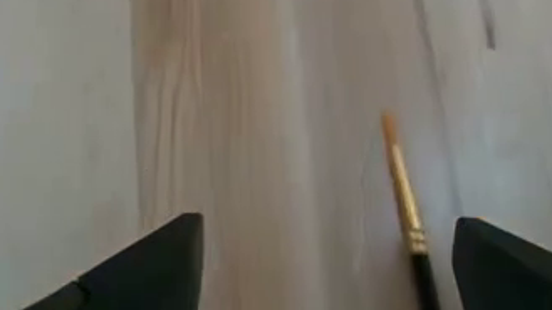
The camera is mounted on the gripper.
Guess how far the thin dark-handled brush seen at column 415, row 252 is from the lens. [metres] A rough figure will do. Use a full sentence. The thin dark-handled brush seen at column 415, row 252 is at a depth of 0.13 meters.
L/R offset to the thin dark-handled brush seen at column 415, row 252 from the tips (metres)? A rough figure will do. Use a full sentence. The left/right gap between the gripper fingers and the thin dark-handled brush seen at column 415, row 252 measures 0.02 meters to the right.
